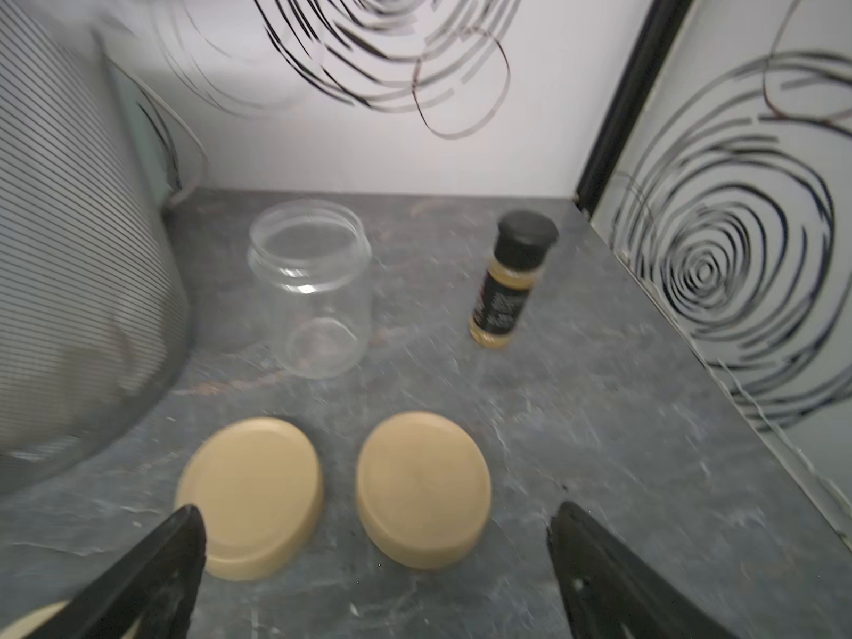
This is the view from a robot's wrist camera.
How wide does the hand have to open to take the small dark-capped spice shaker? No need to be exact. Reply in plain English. Around 35 mm across.
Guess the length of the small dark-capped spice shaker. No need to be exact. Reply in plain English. It comes to about 109 mm.
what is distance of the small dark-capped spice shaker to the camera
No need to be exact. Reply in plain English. 246 mm, roughly.
